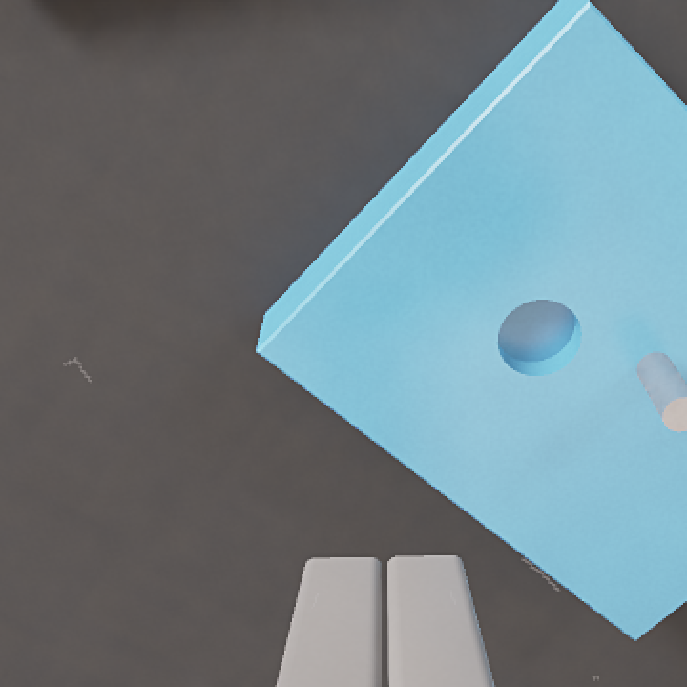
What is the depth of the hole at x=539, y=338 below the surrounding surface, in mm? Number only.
5
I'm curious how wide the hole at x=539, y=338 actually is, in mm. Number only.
13
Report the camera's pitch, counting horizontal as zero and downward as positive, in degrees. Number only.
64
